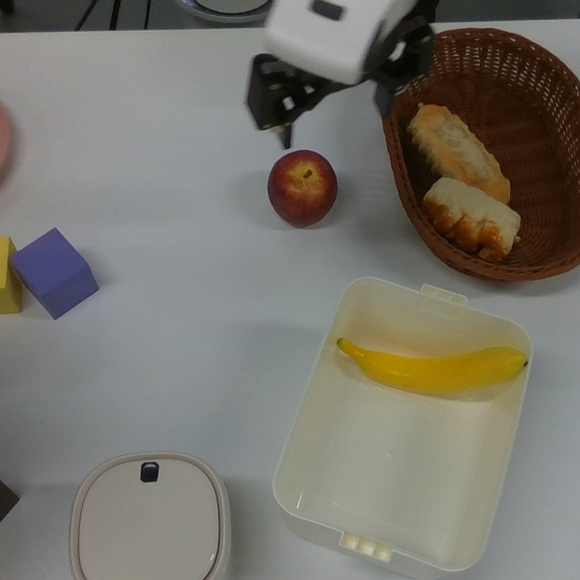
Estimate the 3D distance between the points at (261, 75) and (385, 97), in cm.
13.1
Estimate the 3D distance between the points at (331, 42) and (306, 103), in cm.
13.8
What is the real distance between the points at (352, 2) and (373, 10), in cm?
1.4
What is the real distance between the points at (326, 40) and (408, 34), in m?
0.151
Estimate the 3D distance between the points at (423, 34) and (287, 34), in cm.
16.2
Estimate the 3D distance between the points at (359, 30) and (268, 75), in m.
0.118
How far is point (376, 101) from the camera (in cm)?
72.3
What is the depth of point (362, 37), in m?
0.506
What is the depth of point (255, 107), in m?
0.655
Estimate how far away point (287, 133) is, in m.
0.684
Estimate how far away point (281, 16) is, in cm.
51.0
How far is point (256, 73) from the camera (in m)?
0.621
